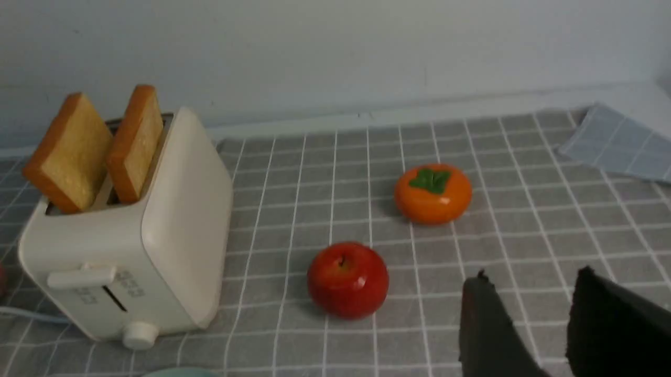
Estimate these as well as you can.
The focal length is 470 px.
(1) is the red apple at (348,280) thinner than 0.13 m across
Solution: yes
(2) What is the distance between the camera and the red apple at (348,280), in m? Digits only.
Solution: 0.436
